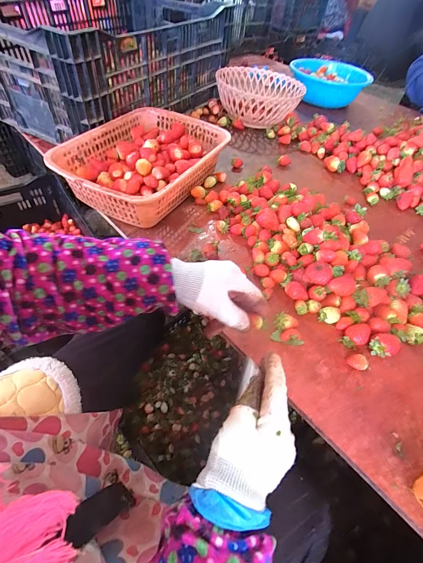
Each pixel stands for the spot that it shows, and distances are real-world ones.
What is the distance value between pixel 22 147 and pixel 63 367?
1.34m

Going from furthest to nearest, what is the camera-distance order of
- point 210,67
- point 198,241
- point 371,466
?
point 210,67
point 198,241
point 371,466

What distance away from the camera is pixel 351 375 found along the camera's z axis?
0.38 metres

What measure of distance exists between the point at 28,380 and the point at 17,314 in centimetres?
13.7

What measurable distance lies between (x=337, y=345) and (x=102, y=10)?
1.15 m

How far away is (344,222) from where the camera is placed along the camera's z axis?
1.735ft

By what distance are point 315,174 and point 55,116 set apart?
2.046 feet

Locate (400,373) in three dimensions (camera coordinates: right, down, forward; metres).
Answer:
(0.257, 0.125, 0.388)

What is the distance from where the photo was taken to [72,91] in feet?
1.82

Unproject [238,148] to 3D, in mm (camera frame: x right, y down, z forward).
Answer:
(73, -362, 771)

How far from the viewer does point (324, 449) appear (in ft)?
2.47

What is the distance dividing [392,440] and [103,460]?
1.179ft

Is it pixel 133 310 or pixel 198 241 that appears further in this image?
pixel 198 241

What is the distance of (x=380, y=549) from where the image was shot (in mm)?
625

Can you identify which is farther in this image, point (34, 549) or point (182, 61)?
point (182, 61)

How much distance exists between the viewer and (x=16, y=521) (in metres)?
0.14

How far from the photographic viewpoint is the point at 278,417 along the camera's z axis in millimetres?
245

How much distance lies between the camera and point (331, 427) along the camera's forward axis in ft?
1.10

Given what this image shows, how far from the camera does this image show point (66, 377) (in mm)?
378

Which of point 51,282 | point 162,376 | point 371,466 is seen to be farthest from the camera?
point 162,376

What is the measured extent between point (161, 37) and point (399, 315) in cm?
76.1

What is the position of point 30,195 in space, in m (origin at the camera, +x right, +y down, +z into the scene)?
(-0.670, -0.321, 1.053)

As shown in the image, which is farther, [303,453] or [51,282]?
[303,453]
